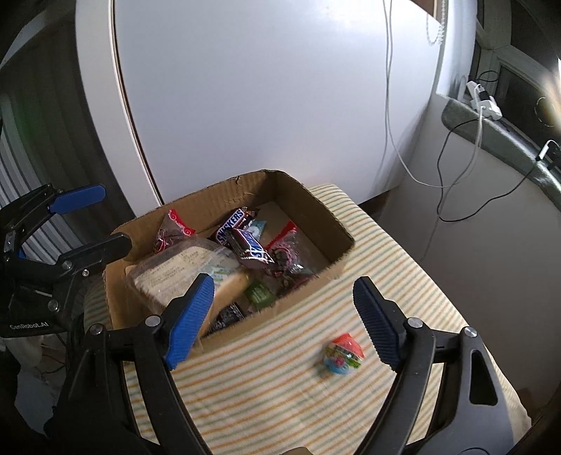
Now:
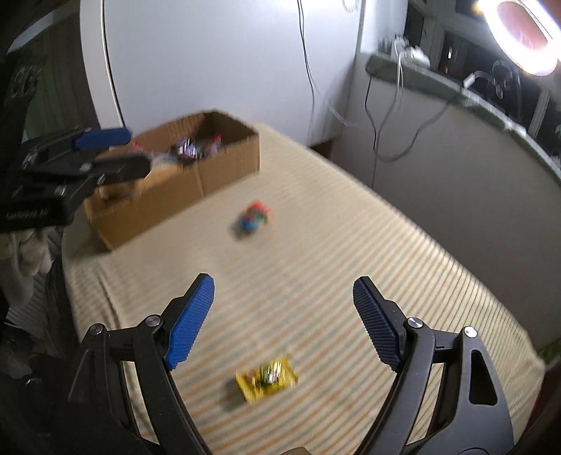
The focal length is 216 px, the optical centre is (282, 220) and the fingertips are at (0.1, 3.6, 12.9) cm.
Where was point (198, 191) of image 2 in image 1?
[271, 316]
